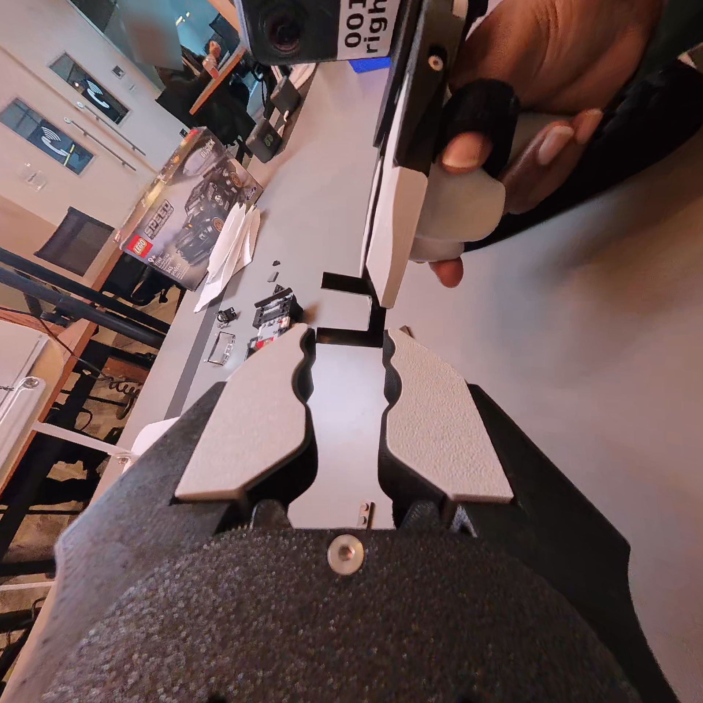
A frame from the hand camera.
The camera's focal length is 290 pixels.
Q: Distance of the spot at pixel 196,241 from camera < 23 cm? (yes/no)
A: No
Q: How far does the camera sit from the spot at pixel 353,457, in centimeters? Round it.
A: 23 cm
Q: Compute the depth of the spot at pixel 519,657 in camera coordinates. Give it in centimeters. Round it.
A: 4 cm
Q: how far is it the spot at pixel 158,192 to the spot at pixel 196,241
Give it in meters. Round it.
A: 0.10 m
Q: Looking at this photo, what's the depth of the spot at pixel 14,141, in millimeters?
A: 3401 mm
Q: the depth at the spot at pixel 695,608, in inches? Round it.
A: 4 in
